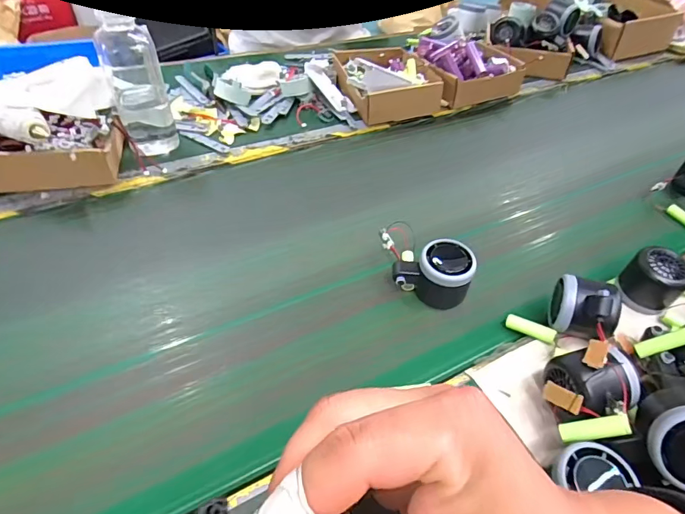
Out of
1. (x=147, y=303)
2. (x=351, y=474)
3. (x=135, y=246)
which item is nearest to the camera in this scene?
(x=351, y=474)

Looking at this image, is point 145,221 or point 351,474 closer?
point 351,474

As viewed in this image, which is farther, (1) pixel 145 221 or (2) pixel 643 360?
(1) pixel 145 221

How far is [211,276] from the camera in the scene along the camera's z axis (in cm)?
49.3

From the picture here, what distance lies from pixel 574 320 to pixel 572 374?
78 mm

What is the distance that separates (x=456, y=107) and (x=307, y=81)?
25.2 cm

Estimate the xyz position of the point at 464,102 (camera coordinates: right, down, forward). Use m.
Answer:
(0.207, -0.263, 0.737)

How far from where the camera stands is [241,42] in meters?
1.163

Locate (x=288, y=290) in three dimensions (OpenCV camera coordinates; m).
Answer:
(-0.058, 0.036, 0.486)

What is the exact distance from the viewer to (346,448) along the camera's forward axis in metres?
0.119

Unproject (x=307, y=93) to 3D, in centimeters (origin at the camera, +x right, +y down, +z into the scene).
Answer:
(-5.5, -26.5, 72.6)

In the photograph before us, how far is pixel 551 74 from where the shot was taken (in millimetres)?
787

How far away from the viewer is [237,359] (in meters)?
0.440

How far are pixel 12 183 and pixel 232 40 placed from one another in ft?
2.603

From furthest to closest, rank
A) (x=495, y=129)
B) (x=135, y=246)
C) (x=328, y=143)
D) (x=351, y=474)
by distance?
(x=495, y=129) > (x=328, y=143) > (x=135, y=246) > (x=351, y=474)

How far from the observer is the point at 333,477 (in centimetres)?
11.6

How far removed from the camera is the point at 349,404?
144 millimetres

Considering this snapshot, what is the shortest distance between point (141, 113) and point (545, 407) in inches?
23.78

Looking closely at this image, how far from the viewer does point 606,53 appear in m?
0.888

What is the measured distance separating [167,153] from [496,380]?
20.38 inches

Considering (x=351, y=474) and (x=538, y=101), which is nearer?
(x=351, y=474)

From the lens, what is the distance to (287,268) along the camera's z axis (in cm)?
49.9

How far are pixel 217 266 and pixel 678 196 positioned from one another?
65.3 centimetres
